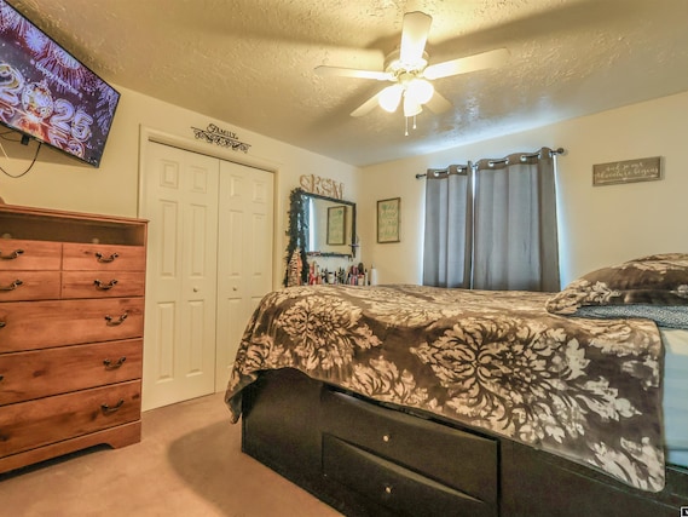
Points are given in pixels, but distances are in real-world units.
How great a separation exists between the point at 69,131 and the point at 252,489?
7.18 ft

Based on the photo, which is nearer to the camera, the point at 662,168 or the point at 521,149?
the point at 662,168

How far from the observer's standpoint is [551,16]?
1.67 meters

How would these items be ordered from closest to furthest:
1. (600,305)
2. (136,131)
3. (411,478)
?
1. (600,305)
2. (411,478)
3. (136,131)

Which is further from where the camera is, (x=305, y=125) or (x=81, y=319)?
(x=305, y=125)

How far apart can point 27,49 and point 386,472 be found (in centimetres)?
252

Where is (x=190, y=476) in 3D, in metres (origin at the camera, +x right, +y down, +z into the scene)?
(-0.77, 1.09, 1.69)

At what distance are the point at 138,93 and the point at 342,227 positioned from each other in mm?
2276

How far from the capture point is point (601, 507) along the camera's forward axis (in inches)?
36.1

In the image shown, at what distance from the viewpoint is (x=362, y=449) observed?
4.63 feet

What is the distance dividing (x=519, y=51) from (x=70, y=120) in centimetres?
260

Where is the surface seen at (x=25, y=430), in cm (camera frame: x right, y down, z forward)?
(-158, 85, 166)

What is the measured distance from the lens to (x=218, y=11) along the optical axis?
1.64 m

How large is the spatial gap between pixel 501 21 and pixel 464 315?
153cm

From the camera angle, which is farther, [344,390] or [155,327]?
[155,327]

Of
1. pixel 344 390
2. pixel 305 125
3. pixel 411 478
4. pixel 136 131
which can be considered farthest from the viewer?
pixel 305 125

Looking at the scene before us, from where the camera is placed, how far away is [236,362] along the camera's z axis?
5.96ft

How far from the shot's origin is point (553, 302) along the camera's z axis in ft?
3.89

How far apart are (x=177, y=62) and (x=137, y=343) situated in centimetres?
173

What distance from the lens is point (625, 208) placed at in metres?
2.59

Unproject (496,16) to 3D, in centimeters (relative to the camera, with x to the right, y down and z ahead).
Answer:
(75, -119, 169)

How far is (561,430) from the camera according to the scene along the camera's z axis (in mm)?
953

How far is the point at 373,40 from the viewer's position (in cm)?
186
